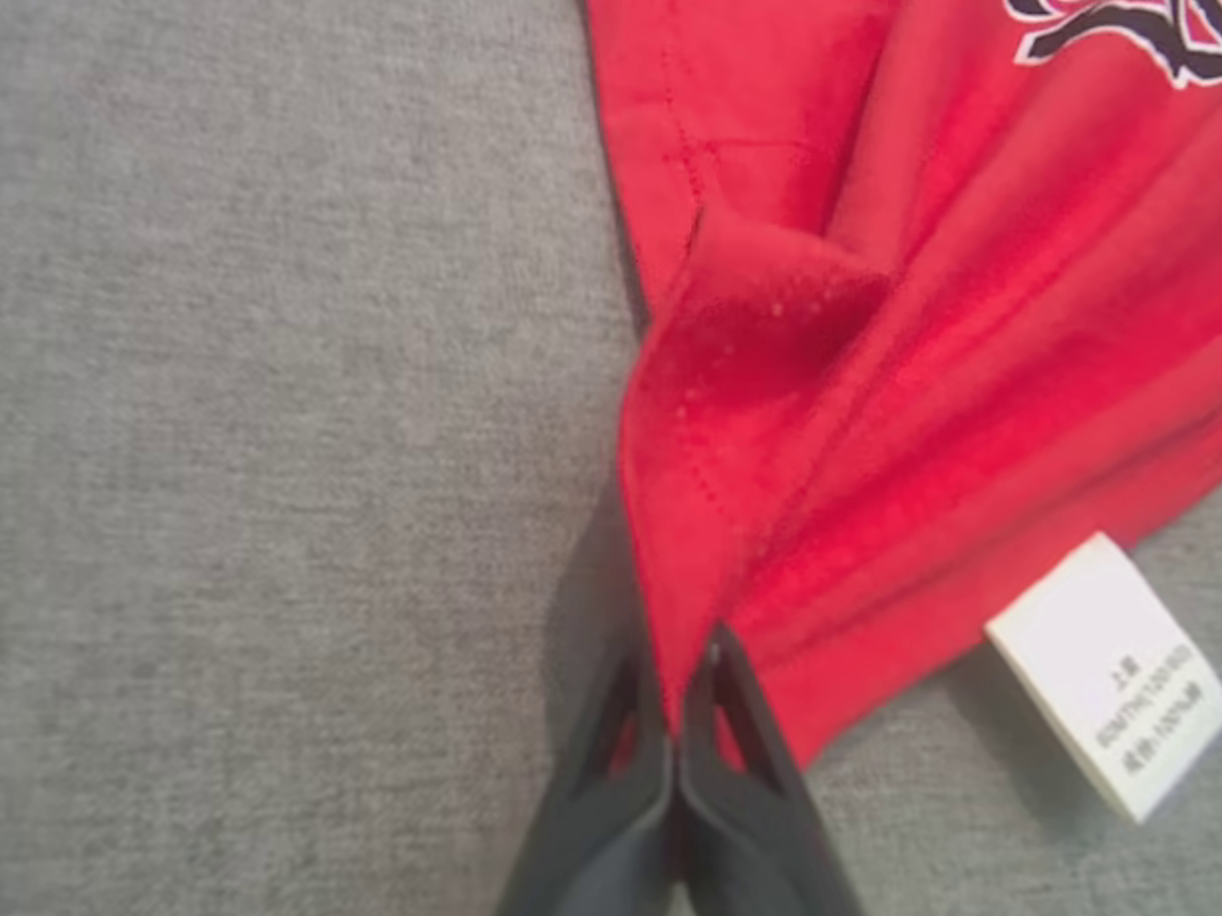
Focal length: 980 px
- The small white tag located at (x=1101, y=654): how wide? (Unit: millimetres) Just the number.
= 31
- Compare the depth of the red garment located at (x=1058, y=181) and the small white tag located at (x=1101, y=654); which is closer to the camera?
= small white tag
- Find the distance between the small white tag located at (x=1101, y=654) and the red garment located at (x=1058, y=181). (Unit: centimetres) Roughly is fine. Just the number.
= 10
